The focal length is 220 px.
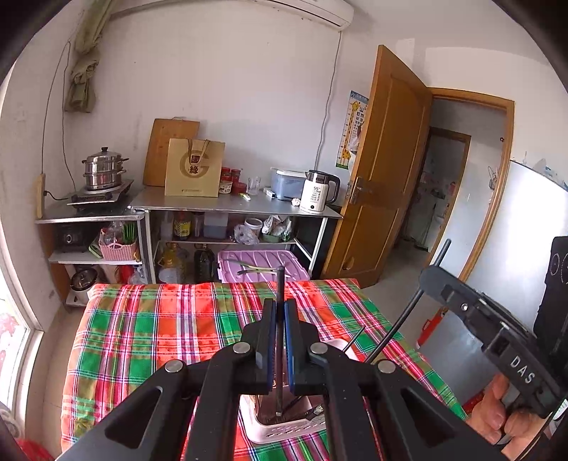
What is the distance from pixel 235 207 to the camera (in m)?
1.10

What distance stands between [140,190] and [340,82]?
164.6 centimetres

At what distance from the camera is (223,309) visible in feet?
1.56

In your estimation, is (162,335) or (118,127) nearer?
(162,335)

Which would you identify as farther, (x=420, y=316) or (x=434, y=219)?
(x=434, y=219)

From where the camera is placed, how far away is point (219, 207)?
105.2 cm

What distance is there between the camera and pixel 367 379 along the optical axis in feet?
0.21

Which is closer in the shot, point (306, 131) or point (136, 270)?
point (136, 270)

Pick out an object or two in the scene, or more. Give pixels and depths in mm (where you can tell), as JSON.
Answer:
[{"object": "lilac plastic storage lid", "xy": [261, 264], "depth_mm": 1385}, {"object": "white electric kettle", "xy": [318, 192], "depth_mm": 1185}, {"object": "stainless steamer pot", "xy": [104, 170], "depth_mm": 803}, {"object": "slim black chopstick", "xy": [279, 284]}]

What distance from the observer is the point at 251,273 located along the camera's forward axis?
4.189 feet

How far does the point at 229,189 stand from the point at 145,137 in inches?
26.99

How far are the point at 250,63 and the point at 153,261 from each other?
139.1 centimetres

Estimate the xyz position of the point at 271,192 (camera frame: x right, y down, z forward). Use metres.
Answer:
(-0.066, -0.371, 1.422)

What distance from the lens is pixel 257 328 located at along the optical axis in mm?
93

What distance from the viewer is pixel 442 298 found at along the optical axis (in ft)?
0.36

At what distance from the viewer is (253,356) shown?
7.7 centimetres

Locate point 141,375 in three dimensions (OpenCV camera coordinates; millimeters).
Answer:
(-241, 220, 272)

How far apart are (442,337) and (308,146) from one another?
5.012ft
